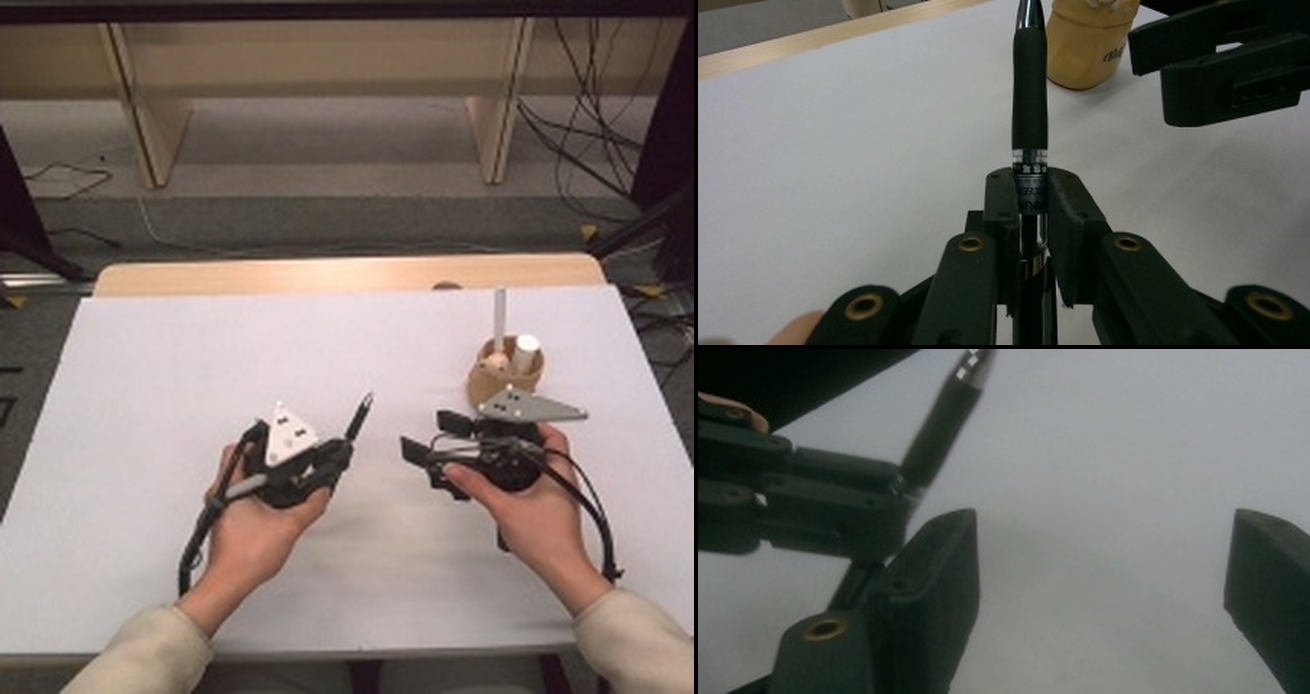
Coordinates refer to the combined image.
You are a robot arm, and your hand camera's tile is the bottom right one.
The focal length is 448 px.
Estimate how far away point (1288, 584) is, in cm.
7.9
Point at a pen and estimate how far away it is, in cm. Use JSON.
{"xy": [947, 411], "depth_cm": 13.7}
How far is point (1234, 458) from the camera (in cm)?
26.7
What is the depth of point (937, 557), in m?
0.079
